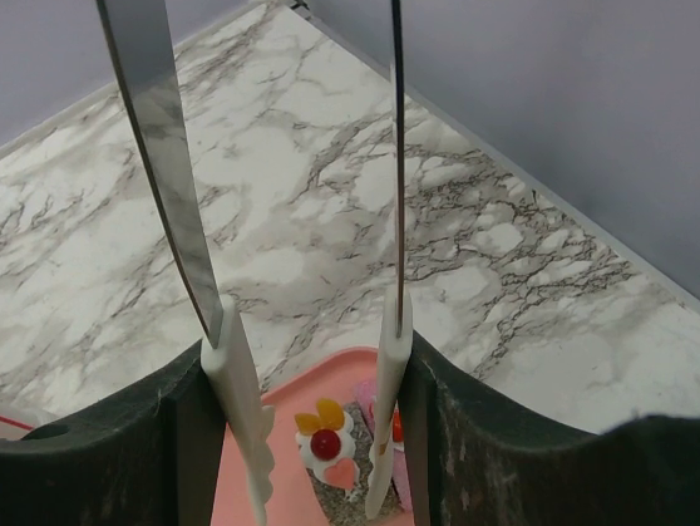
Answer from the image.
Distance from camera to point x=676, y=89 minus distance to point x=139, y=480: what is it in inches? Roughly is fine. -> by 7 in
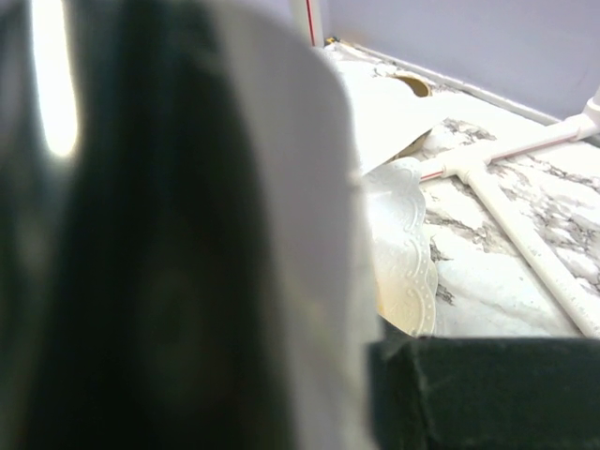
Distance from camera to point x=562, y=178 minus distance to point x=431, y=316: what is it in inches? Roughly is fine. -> by 10 in
